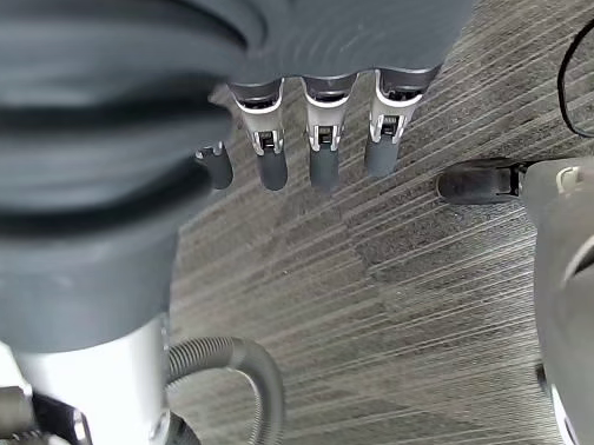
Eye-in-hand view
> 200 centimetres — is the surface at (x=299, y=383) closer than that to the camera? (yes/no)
Yes
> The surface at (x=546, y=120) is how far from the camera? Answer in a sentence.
It's roughly 50.6 centimetres from the lens.
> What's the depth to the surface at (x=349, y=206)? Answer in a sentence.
I'd estimate 63.4 centimetres.
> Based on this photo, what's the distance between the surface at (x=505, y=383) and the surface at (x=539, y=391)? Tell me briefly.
Roughly 4.9 centimetres in a straight line.
